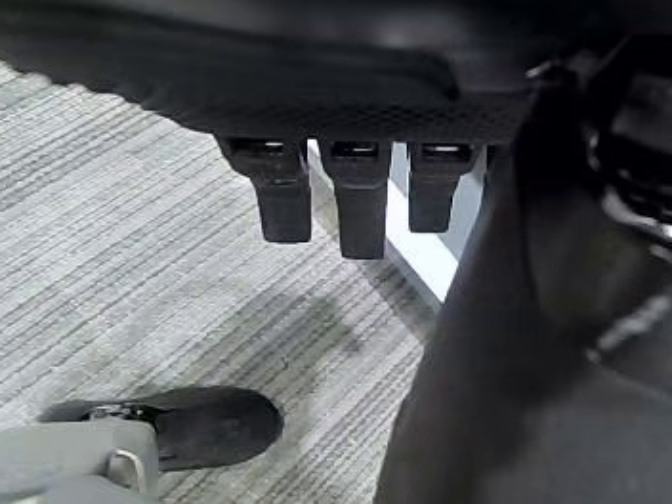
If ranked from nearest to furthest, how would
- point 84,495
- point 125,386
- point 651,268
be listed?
point 651,268 < point 84,495 < point 125,386

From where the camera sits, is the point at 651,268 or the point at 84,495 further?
the point at 84,495

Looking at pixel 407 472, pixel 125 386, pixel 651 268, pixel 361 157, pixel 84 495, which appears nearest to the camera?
pixel 651 268

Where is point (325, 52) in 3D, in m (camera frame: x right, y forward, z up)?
(-0.001, 0.060, 0.021)

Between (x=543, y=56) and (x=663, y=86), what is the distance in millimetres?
14

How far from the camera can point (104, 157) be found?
0.646 metres

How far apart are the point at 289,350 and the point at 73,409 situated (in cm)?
20.2

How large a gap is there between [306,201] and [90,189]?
0.534 metres

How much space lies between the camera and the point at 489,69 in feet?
0.199

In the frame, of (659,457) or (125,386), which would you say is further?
(125,386)

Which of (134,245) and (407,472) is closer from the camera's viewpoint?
(407,472)

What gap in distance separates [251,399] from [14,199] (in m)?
0.301

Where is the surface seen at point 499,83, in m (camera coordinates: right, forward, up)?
(0.019, 0.063, 0.019)

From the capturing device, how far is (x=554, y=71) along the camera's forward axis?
6.2 cm

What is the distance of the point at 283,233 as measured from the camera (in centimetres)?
17.8

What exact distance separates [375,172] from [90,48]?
79mm

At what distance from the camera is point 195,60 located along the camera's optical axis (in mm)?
63

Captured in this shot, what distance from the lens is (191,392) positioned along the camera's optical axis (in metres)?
0.604

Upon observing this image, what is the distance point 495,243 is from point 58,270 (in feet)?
2.048

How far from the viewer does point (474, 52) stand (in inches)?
2.30

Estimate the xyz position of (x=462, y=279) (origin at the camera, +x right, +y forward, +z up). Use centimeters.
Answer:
(1.8, 8.1, -0.4)

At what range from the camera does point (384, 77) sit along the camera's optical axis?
0.063m

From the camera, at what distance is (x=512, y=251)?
0.070 meters
